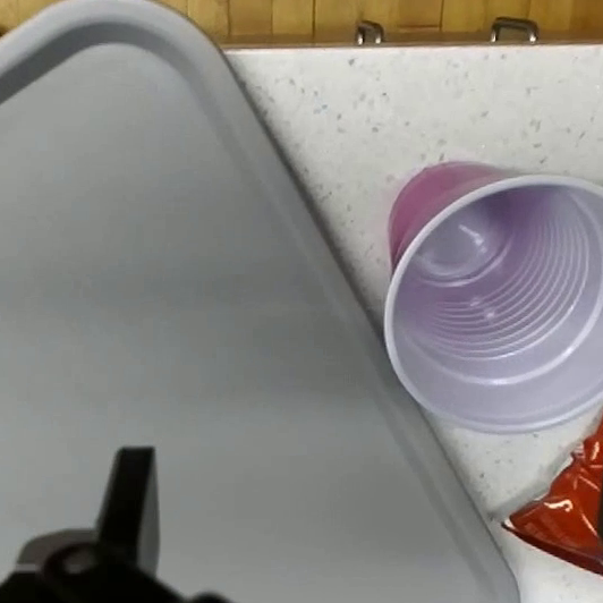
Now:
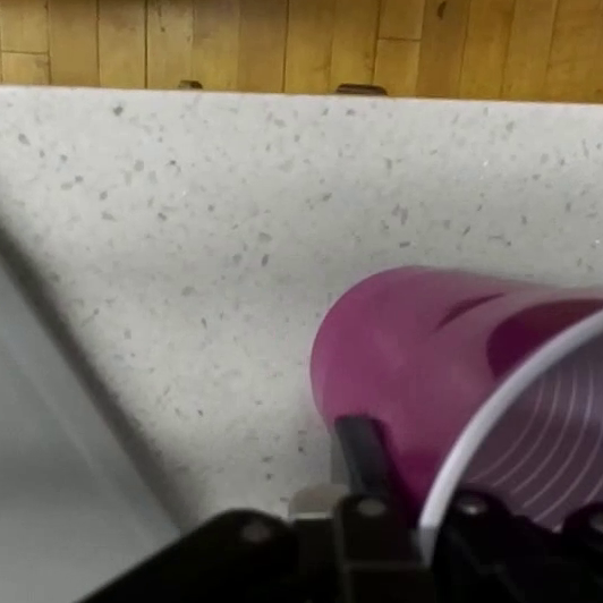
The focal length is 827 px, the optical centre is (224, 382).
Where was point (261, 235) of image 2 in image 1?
[439, 140]
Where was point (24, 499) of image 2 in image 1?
[277, 316]
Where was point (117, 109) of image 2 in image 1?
[351, 61]
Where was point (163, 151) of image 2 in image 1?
[378, 86]
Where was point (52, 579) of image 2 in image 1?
[291, 371]
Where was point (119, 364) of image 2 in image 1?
[342, 227]
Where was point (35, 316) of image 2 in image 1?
[297, 193]
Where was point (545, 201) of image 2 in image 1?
out of view
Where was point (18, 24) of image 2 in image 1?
out of view
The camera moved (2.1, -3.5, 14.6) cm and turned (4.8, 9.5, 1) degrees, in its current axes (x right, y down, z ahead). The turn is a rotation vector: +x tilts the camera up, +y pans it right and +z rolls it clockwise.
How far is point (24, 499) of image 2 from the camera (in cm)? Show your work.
Same point in image 1: (277, 316)
Lens distortion: small
Without the rotation = (277, 316) rotated by (-4.8, -9.5, -1) degrees = (139, 386)
Disparity in x = 139 - 24 = 115 px
Pixels from centre = 139 - 224 = -85 px
Depth = (focal length * move right - pixels from centre * move ahead) / disparity = (827 * 2.1 - (-85) * 14.6) / 115 = (1736.7 - (-1241)) / 115 = 2977.7 / 115 = 25.9 cm
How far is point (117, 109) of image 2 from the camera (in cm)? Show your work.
Same point in image 1: (351, 61)
Lens distortion: small
Without the rotation = (351, 61) rotated by (-4.8, -9.5, -1) degrees = (206, 141)
Disparity in x = 206 - 117 = 89 px
Pixels from centre = 206 - 224 = -18 px
Depth = (focal length * move right - pixels from centre * move ahead) / disparity = (827 * 2.1 - (-18) * 14.6) / 89 = (1736.7 - (-262.8)) / 89 = 1999.5 / 89 = 22.5 cm
